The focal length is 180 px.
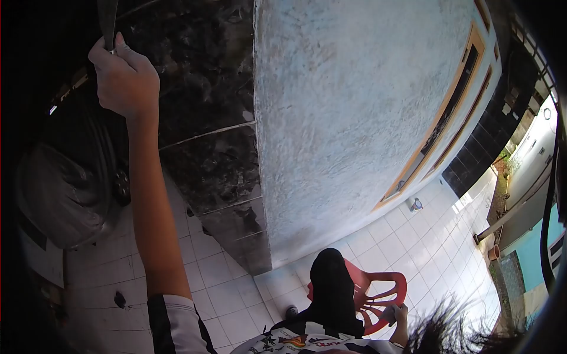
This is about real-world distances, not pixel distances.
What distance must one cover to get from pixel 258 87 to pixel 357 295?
4.261ft

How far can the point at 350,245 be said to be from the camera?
5.637ft

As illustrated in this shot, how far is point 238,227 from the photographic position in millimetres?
595

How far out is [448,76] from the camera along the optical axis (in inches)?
17.05

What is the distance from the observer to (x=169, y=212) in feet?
0.761

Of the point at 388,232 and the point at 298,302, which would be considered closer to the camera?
the point at 298,302

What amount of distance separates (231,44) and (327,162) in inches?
16.43

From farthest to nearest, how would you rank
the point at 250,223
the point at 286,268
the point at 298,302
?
the point at 286,268, the point at 298,302, the point at 250,223

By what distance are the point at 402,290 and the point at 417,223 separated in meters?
1.635

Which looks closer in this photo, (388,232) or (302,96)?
(302,96)

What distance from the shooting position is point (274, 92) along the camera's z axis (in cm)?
28.8

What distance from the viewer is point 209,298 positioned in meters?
1.327

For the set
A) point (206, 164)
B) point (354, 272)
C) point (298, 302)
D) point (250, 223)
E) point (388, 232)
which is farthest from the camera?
point (388, 232)

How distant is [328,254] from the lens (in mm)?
738

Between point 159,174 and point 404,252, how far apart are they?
2.247 m

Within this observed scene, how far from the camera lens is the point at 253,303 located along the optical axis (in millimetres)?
1342

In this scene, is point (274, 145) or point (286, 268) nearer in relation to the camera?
point (274, 145)

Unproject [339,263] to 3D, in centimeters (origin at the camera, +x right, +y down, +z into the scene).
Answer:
(19.3, 34.5, 68.5)

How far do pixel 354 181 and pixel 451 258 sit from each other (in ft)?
7.374

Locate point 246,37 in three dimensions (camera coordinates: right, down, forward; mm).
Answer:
(-65, -202, 191)

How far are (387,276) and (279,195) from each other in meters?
0.803

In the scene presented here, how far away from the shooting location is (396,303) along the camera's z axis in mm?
613

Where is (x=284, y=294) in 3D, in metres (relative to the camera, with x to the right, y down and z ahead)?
(-0.075, 1.011, 1.393)
